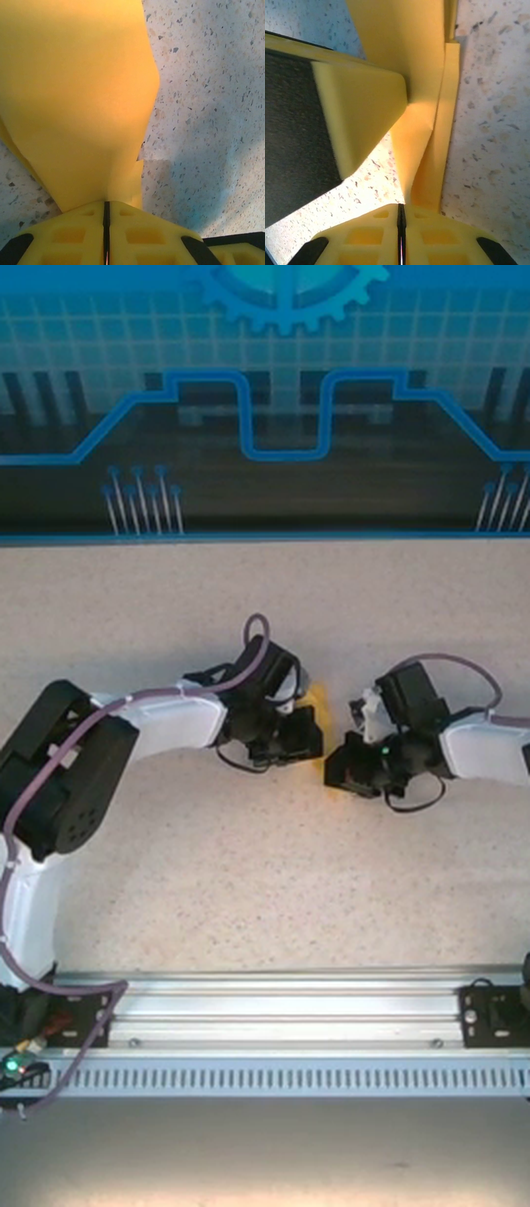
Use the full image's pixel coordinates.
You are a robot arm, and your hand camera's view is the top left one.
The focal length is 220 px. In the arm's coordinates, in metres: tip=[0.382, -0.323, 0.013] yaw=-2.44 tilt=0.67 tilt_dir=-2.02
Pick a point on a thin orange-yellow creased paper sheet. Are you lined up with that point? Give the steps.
Thin orange-yellow creased paper sheet: at (64, 82)
Going straight down, the gripper lands at: (106, 211)
Gap right in the image ≈ -0.018 m
Gap up in the image ≈ 0.055 m
Image right, in the arm's axes = (cos(yaw), sin(yaw)) = (cos(-2.44), sin(-2.44)) = (-0.764, -0.645)
Image up, in the arm's axes = (-sin(yaw), cos(yaw)) = (0.645, -0.764)
Move = gap right × image right + gap up × image up = -0.018 × (-0.764, -0.645) + 0.055 × (0.645, -0.764) = (0.049, -0.030) m
Target = tip + move = (0.382, -0.323) + (0.049, -0.030) = (0.431, -0.353) m
Length of the move = √(0.049² + (-0.030)²) = 0.057 m
Lined up (within 0.02 m)? 0.057 ≥ 0.02, so no
